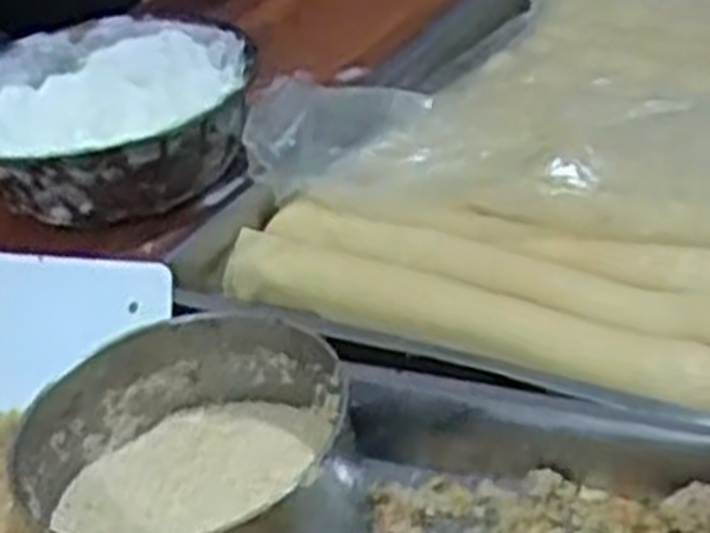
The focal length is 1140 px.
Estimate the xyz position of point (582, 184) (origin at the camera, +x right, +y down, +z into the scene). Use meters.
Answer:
(0.135, -0.049, 0.670)

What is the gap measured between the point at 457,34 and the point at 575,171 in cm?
55.5

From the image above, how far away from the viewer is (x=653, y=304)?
0.609 m

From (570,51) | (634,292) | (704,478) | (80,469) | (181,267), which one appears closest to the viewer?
(704,478)

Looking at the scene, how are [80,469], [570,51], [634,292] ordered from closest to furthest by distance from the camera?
[80,469]
[634,292]
[570,51]

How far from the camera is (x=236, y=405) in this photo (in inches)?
21.74

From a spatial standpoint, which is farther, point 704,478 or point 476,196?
point 476,196

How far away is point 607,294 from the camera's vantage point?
623 mm

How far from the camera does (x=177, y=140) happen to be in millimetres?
785

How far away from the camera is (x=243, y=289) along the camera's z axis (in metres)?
0.705

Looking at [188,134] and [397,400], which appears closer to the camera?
[397,400]

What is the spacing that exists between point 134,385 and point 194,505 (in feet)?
0.237

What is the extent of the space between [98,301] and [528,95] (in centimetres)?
33.1

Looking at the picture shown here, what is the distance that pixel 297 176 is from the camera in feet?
2.392

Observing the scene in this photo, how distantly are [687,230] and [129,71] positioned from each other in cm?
45.2

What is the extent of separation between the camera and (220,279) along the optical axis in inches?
28.16

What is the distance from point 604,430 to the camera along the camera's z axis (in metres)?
0.496

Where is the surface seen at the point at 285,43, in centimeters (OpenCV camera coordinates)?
(-8.4, -28.1, 147.7)

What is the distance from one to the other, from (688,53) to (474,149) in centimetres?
19.3

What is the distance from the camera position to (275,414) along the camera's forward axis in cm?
54.7

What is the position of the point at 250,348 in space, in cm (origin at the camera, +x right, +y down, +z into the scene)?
(-4.8, 3.9, 54.5)

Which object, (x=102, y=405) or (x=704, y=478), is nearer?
(x=704, y=478)

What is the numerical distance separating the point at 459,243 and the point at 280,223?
11.7 cm
